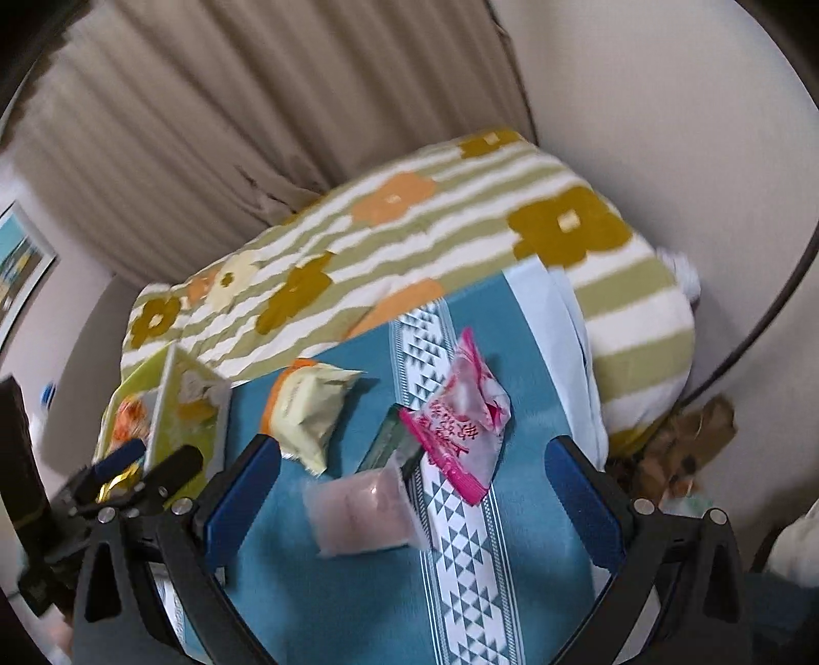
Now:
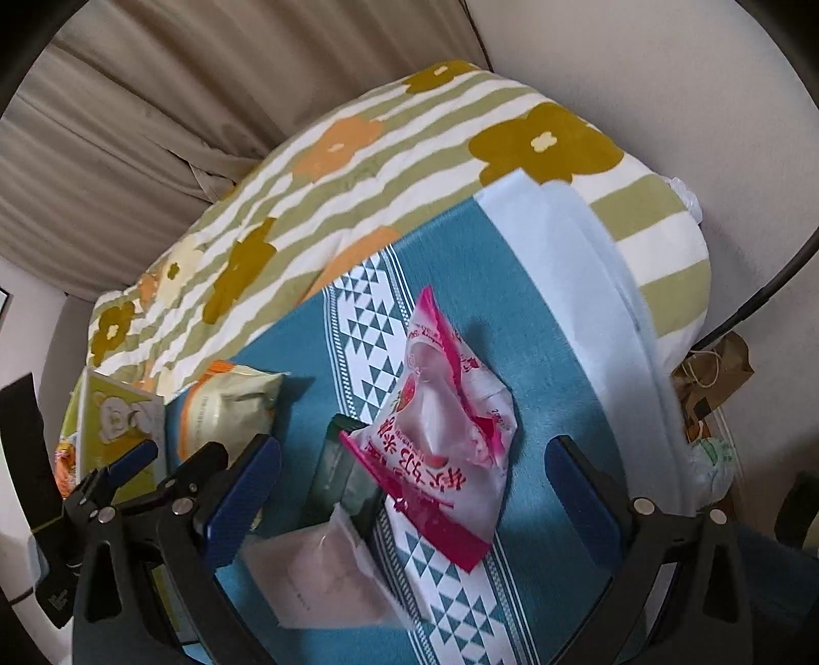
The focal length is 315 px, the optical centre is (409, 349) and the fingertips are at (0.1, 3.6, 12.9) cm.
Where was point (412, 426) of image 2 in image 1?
[451, 402]
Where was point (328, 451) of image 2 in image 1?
[386, 425]
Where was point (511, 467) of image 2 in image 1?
[505, 440]
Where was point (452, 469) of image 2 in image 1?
[471, 424]
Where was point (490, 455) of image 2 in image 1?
[493, 424]
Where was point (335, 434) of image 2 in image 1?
[393, 414]
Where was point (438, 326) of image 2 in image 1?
[472, 350]
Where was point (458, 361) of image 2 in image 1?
[481, 372]
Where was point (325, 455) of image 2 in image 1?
[384, 427]
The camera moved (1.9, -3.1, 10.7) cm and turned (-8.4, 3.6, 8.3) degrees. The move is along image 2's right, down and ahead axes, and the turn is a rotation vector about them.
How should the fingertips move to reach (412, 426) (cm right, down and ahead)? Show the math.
Match in image 1: (451, 402)
Lens distortion: small
Corrected for the turn = (451, 402) rotated by (8.4, -3.6, -8.3) degrees = (434, 350)
Disparity in y = 350 − 426 = -76 px
Pixels from centre = 350 − 349 = 1 px
Depth = (focal length × move down − pixels from centre × move ahead) / disparity = (315 × (-3.1) − 1 × 10.7) / (-76) = (-976.5 − 10.7) / (-76) = -987.2 / (-76) = 13.0 cm
Right of the camera = (x − centre x) × depth / focal length = (412 − 409) × 13.0 / 315 = 0.1 cm
Down from the camera = (y − centre y) × depth / focal length = (426 − 349) × 13.0 / 315 = 3.2 cm
From the fingertips = (right, down, depth) − fingertips = (0.1, 3.2, 13.0) − (0.1, 3.6, 12.9) = (0.0, -0.4, 0.1) cm
Between the fingers? yes
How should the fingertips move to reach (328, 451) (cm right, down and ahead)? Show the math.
Match in image 1: (386, 425)
Lens distortion: small
Corrected for the turn = (386, 425) rotated by (8.4, -3.6, -8.3) degrees = (375, 382)
Disparity in y = 382 − 451 = -69 px
Pixels from centre = 382 − 349 = 33 px
Depth = (focal length × move down − pixels from centre × move ahead) / disparity = (315 × (-3.1) − 33 × 10.7) / (-69) = (-976.5 − 353.1) / (-69) = -1329.6 / (-69) = 19.3 cm
Right of the camera ≈ -5.3 cm
Down from the camera ≈ 6.7 cm
From the fingertips = (right, down, depth) − fingertips = (-5.3, 6.7, 19.3) − (0.1, 3.6, 12.9) = (-5.4, 3.1, 6.4) cm
Between the fingers? no
